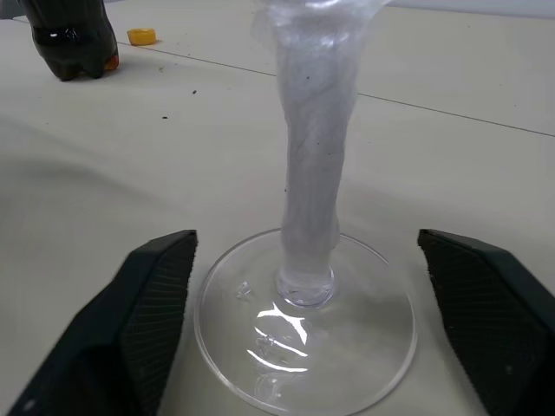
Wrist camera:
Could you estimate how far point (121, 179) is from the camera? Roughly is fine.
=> 17 centimeters or so.
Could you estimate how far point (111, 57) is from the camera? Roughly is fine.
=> 31 centimeters or so.
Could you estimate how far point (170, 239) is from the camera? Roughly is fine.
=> 9 centimeters or so.
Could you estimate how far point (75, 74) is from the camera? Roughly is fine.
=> 30 centimeters or so.
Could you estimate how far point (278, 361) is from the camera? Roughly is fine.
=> 10 centimeters or so.
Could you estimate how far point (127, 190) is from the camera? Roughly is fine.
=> 17 centimeters or so.
